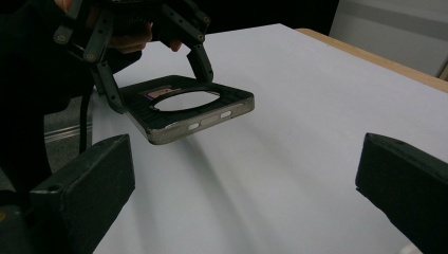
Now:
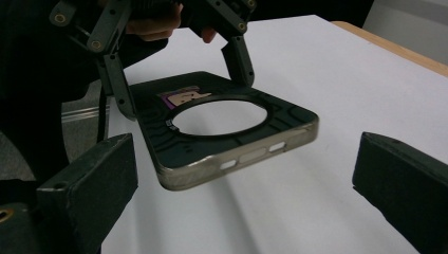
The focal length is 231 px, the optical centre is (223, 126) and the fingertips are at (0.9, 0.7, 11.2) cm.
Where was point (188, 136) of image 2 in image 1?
[166, 112]
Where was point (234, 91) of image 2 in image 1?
[198, 85]
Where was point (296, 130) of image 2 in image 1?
[238, 103]
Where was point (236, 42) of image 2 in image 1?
[197, 49]
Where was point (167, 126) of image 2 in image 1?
[150, 109]
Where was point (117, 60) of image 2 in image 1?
[107, 67]
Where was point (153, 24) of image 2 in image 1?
[129, 39]
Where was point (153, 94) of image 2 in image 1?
[135, 93]
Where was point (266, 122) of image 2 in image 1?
[218, 100]
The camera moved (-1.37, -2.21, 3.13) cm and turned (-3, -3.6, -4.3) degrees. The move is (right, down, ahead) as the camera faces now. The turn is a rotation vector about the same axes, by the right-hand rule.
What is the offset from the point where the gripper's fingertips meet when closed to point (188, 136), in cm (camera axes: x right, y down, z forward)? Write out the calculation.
Match in image 1: (166, 112)
Lens distortion: small
With the camera's turn undone = (166, 112) rotated by (3, 3.6, 4.3) degrees = (183, 96)
Disparity in y = 96 - 136 = -40 px
Pixels from centre = 96 - 126 = -30 px
Depth = (focal length · move down - pixels from centre · move ahead) / disparity = (231 · (-2.21) - (-30) · 3.13) / (-40) = (-510.51 - (-93.9)) / (-40) = -416.61 / (-40) = 10.4 cm
Right of the camera = (x - centre x) · depth / focal length = (188 - 223) · 10.4 / 231 = -1.6 cm
Down from the camera = (y - centre y) · depth / focal length = (136 - 126) · 10.4 / 231 = 0.5 cm
Offset = (right, down, depth) - fingertips = (-1.6, 0.5, 10.4) - (0.9, 0.7, 11.2) = (-2.5, -0.2, -0.8) cm
Between the fingers? maybe
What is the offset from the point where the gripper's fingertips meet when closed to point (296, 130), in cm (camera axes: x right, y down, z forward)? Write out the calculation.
Match in image 1: (238, 103)
Lens distortion: small
With the camera's turn undone = (238, 103) rotated by (3, 3.6, 4.3) degrees = (255, 92)
Disparity in x = 255 - 296 = -41 px
Pixels from centre = 255 - 223 = 32 px
Depth = (focal length · move right - pixels from centre · move ahead) / disparity = (231 · (-1.37) - 32 · 3.13) / (-41) = (-316.47 - 100.16) / (-41) = -416.63 / (-41) = 10.2 cm
Right of the camera = (x - centre x) · depth / focal length = (296 - 223) · 10.2 / 231 = 3.2 cm
Down from the camera = (y - centre y) · depth / focal length = (130 - 126) · 10.2 / 231 = 0.2 cm
Offset = (right, down, depth) - fingertips = (3.2, 0.2, 10.2) - (0.9, 0.7, 11.2) = (2.3, -0.5, -1.0) cm
Between the fingers? maybe
